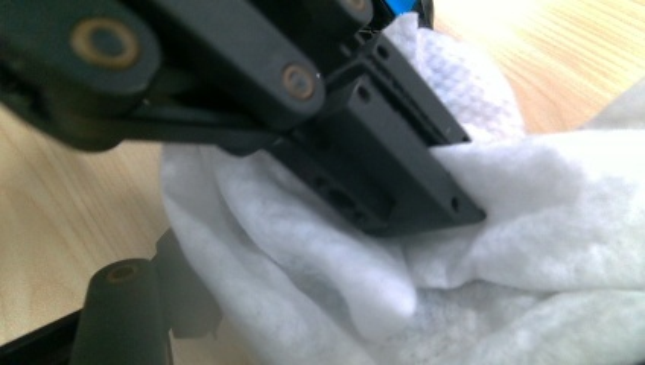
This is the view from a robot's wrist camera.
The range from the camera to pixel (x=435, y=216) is 5.5 cm.
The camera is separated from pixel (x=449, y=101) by 9.7 cm.
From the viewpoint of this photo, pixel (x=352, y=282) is 6.5 cm away.
